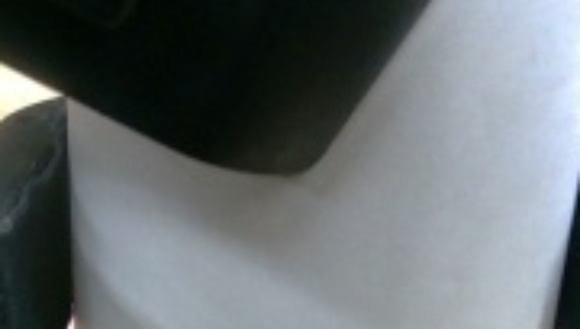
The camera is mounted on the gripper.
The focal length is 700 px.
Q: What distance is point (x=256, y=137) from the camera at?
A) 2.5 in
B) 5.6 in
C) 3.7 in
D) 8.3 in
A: A) 2.5 in
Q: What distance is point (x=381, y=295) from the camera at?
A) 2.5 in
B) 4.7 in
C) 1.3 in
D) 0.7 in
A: A) 2.5 in
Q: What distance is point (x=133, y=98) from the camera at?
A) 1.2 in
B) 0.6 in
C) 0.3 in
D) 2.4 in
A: D) 2.4 in
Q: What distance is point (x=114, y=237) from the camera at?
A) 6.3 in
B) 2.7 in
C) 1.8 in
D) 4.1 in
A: B) 2.7 in
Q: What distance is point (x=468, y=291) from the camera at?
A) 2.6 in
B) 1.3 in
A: A) 2.6 in
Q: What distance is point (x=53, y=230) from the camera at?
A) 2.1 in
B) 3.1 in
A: B) 3.1 in
